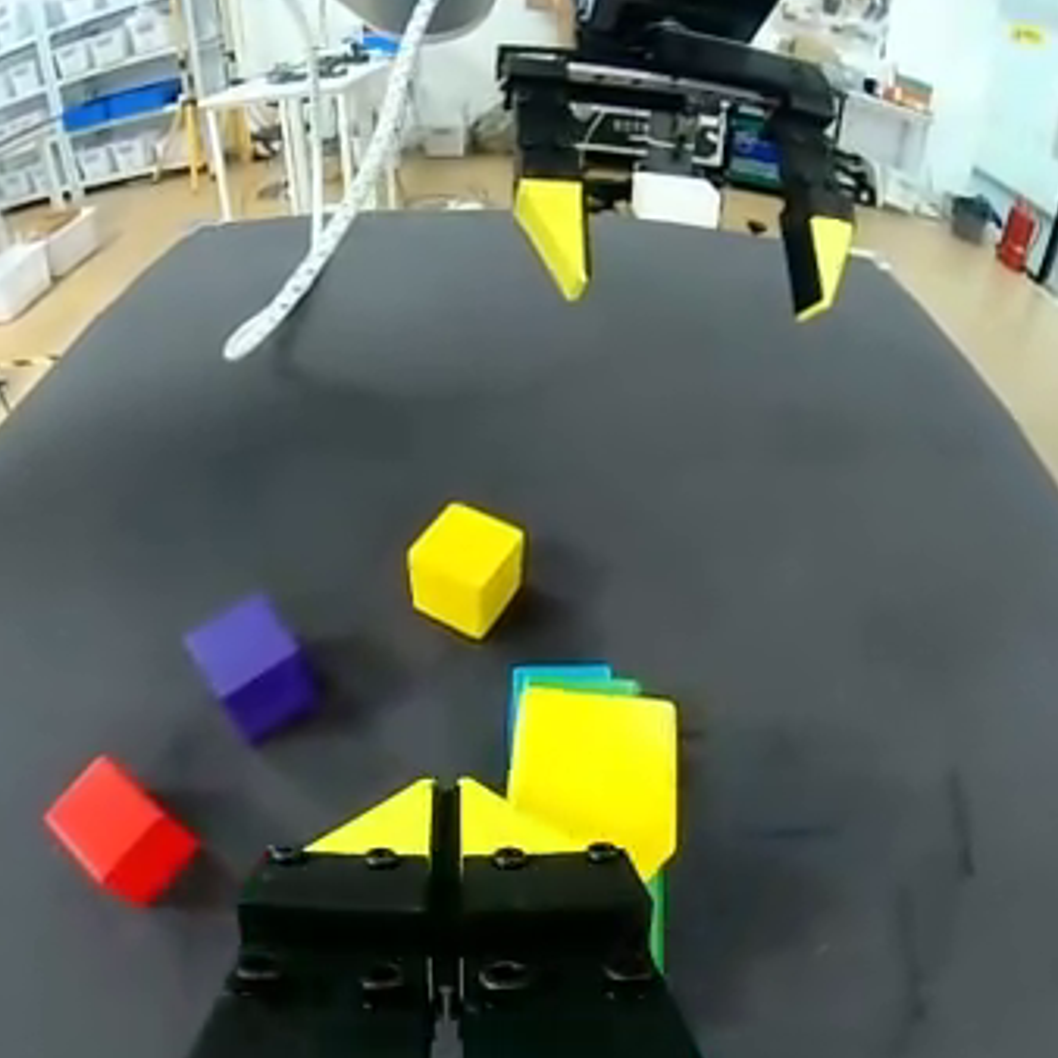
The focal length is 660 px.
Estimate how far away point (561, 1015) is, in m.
0.054
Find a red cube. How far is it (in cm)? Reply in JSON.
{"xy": [126, 843], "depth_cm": 15.2}
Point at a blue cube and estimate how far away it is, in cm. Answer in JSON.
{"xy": [245, 649], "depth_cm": 19.8}
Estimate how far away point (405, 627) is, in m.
0.241
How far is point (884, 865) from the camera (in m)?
0.168
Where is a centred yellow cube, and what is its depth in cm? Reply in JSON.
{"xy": [467, 552], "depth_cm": 22.6}
